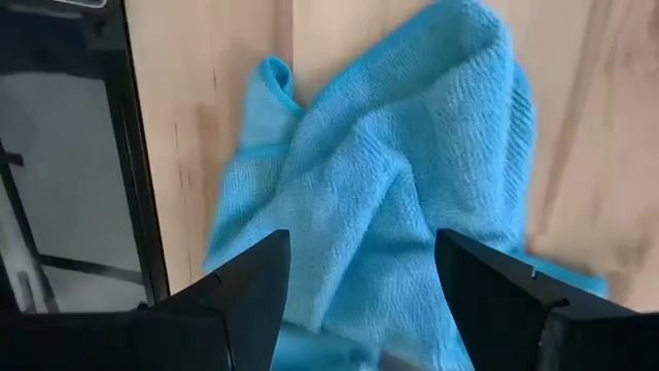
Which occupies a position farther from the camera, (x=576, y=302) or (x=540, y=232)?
(x=540, y=232)

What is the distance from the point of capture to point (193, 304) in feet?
0.200

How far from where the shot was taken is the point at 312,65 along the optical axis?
16.2 cm

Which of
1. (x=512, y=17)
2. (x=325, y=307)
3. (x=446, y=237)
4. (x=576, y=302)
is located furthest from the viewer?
(x=325, y=307)

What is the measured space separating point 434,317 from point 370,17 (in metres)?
0.139

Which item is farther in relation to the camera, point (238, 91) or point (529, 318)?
point (238, 91)

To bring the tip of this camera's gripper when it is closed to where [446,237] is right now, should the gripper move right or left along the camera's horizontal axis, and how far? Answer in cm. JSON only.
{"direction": "right", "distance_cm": 2.2}

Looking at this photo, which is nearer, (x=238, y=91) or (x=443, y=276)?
(x=443, y=276)

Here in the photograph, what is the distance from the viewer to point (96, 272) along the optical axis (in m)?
0.247

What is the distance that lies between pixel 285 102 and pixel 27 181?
0.677 feet

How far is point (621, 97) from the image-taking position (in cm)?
13.7

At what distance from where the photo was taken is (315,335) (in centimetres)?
17.9

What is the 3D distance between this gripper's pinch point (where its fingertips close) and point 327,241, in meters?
0.047

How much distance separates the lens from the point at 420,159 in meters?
0.145

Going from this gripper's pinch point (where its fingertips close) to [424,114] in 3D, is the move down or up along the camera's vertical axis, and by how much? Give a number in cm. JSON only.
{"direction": "up", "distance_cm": 4.8}

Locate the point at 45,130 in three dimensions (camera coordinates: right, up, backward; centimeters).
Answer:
(-18.7, 3.5, -21.2)

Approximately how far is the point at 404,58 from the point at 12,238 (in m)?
0.313

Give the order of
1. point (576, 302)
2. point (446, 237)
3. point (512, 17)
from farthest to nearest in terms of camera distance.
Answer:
point (512, 17) → point (446, 237) → point (576, 302)

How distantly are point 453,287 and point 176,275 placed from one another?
0.655ft

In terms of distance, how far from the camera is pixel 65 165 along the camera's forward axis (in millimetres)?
218

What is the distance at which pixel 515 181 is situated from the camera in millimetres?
147

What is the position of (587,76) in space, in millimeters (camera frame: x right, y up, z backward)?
(104, 45, -138)

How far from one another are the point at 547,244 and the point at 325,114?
0.125m

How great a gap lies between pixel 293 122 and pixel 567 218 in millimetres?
139

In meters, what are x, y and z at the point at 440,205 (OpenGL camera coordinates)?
(0.046, -0.009, -0.148)

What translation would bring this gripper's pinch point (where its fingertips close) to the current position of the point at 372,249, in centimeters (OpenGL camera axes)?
(0.6, -1.2, -5.0)

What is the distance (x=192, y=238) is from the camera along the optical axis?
21.5 centimetres
